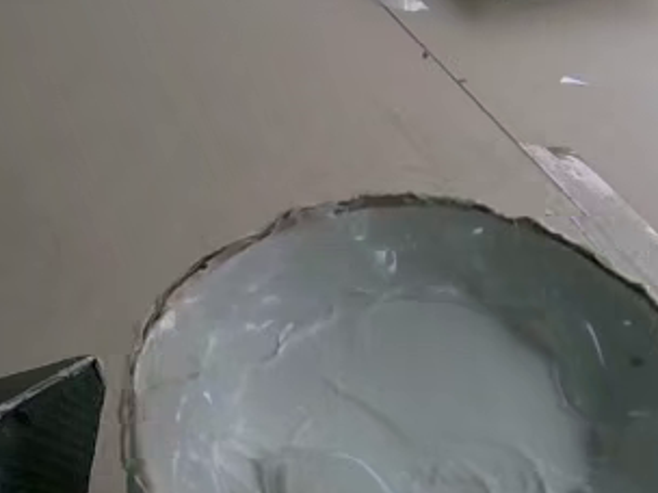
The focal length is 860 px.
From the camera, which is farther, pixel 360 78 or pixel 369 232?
pixel 360 78

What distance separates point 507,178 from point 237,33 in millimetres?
132

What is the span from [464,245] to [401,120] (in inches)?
9.43

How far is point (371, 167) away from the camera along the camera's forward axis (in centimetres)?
31.7

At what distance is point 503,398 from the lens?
0.268 feet

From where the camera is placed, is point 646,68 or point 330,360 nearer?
point 330,360

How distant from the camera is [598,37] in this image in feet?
1.226

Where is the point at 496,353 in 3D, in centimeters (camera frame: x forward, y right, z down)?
(8.5, 1.7, 1.1)

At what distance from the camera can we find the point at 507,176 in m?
0.317

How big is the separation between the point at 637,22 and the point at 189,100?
0.202m

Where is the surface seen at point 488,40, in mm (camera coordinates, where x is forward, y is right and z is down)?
(369, 68, -88)

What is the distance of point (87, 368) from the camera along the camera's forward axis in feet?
0.309

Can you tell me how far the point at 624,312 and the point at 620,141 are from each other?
257 mm

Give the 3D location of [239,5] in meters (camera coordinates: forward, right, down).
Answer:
(0.378, -0.039, -0.105)

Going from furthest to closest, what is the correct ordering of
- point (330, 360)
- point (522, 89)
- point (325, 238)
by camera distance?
point (522, 89) > point (325, 238) > point (330, 360)

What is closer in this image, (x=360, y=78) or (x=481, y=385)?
(x=481, y=385)

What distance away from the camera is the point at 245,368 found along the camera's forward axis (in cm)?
8.1

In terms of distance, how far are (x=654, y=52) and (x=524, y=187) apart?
107mm

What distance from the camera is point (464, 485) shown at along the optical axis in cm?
7.8

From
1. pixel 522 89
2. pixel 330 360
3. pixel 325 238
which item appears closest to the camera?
pixel 330 360

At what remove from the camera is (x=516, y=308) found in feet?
0.294

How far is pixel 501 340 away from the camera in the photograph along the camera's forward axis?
0.086 metres

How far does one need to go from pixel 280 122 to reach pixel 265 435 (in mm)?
260
